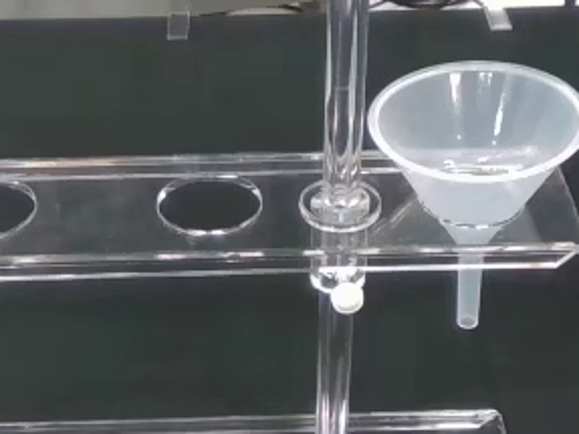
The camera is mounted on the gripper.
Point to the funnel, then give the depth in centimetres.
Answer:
(481, 142), 52.7 cm
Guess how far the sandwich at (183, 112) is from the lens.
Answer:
Sandwich not found
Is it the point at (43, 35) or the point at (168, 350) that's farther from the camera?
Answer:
The point at (43, 35)
